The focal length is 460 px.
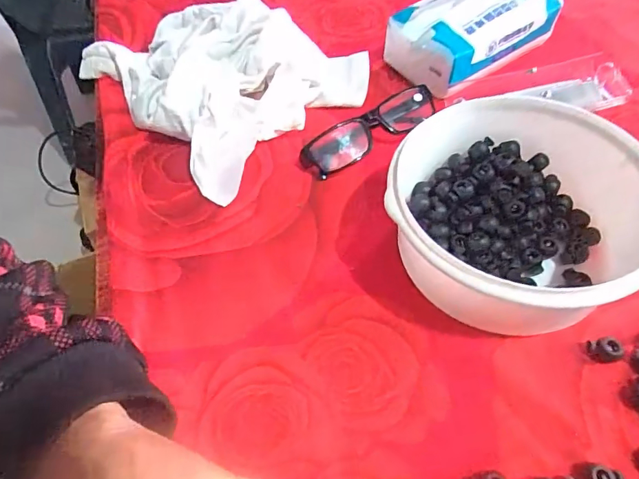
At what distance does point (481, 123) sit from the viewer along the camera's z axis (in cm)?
34.1

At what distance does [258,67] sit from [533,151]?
0.813ft

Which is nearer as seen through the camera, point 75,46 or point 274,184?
point 274,184

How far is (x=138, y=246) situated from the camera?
1.179ft

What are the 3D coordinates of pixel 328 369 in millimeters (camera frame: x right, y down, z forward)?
(6, 85, 298)

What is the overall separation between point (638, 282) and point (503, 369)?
94 millimetres

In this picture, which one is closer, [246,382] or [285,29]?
[246,382]

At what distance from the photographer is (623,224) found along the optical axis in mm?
317

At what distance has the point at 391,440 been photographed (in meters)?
0.271

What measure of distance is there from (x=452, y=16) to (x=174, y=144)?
0.284 m

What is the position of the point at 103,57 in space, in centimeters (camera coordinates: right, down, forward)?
(-22.9, -19.3, 48.5)

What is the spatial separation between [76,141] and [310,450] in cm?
83.3

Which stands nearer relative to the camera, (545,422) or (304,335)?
(545,422)

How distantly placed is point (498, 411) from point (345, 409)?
0.092 meters

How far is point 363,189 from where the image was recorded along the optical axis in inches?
15.16

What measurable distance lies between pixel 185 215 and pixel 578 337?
0.301 m

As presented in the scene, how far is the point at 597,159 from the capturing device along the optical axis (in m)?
0.322

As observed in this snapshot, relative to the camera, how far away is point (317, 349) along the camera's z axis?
1.006 feet

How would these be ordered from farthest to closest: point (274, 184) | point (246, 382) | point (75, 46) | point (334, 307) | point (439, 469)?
point (75, 46) → point (274, 184) → point (334, 307) → point (246, 382) → point (439, 469)

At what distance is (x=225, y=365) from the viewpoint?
0.984ft

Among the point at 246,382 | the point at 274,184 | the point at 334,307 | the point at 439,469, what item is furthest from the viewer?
the point at 274,184

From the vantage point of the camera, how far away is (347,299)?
1.073ft

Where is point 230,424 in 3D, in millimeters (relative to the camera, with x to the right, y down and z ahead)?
(-54, 112, 276)
